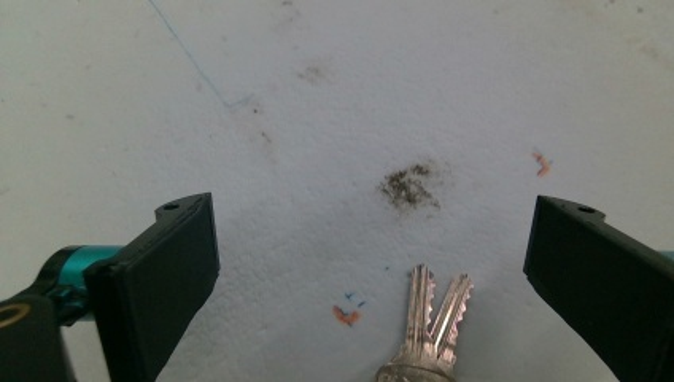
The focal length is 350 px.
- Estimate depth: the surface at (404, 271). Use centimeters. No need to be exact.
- 12 cm
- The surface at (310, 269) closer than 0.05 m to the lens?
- nope
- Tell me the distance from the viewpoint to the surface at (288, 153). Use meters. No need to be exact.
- 0.15 m
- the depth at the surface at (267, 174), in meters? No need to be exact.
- 0.14 m
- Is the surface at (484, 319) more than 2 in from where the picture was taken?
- yep
